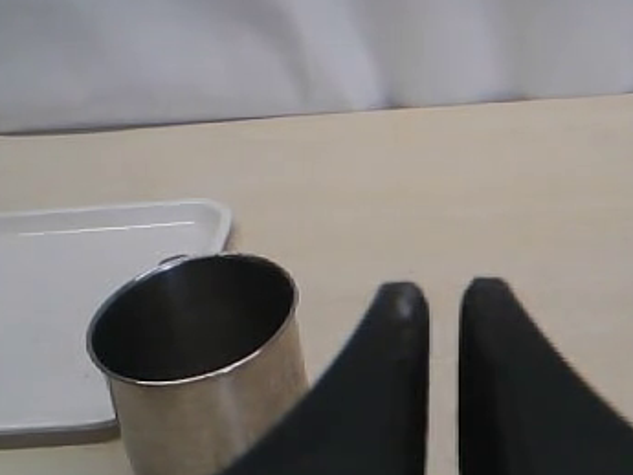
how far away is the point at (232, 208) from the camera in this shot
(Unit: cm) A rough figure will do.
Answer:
61 centimeters.
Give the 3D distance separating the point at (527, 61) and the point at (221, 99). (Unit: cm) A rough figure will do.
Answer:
25 centimeters.
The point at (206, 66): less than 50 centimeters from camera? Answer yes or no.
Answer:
No.
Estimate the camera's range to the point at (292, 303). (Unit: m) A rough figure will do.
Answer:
0.37 meters.
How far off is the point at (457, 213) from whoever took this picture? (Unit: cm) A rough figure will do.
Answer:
56 centimeters.
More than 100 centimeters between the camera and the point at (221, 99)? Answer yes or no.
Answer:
No.
